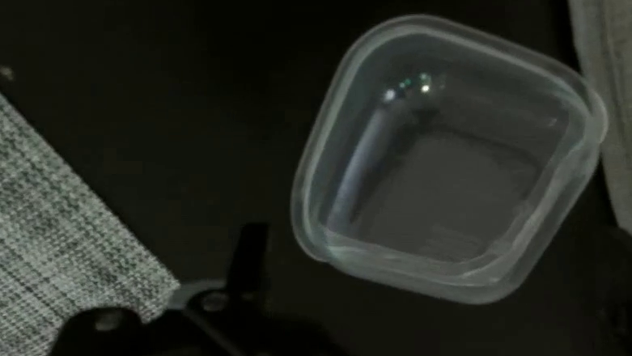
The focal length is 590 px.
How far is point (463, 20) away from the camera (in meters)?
0.184

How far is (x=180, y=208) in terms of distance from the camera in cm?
20.9

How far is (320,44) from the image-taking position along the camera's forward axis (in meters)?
0.185

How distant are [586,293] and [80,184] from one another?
0.657 ft

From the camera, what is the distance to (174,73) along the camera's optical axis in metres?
0.186

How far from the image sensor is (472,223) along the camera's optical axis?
0.217m

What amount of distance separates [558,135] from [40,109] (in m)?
0.170

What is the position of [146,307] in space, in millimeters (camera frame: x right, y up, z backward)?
(-65, -50, -227)

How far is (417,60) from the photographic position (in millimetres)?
186

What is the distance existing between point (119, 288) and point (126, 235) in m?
0.024

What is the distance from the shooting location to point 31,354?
23.5 centimetres

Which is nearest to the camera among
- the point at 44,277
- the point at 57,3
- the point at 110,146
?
the point at 57,3

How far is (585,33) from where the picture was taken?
0.592ft

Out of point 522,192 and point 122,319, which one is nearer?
point 122,319

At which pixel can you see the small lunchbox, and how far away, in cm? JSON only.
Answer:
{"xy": [448, 172], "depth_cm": 20.7}

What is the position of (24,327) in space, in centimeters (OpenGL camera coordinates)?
(-11.2, -5.8, -22.8)

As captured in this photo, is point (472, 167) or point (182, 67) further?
point (472, 167)

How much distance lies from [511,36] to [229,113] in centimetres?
9.3
